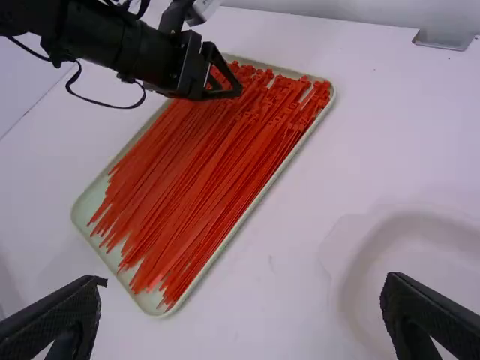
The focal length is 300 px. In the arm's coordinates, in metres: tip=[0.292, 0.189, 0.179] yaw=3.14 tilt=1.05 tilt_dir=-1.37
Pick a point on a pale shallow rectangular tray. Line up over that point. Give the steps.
Pale shallow rectangular tray: at (83, 214)
Going straight down, the gripper lands at: (326, 340)
Gap right in the picture ≈ -0.338 m
Gap up in the picture ≈ 0.183 m
Picture right, in the arm's axes = (cos(yaw), sin(yaw)) = (cos(3.14), sin(3.14)) = (-1.000, 0.002)
Picture up, in the arm's axes = (-sin(yaw), cos(yaw)) = (-0.002, -1.000)
Move = gap right × picture right + gap up × picture up = -0.338 × (-1.000, 0.002) + 0.183 × (-0.002, -1.000) = (0.338, -0.184) m
Goal = tip + move = (0.292, 0.189) + (0.338, -0.184) = (0.630, 0.005) m
Length of the move = √(0.338² + (-0.184)²) = 0.385 m
Already lined up (within 0.02 m)? 0.385 ≥ 0.02, so no
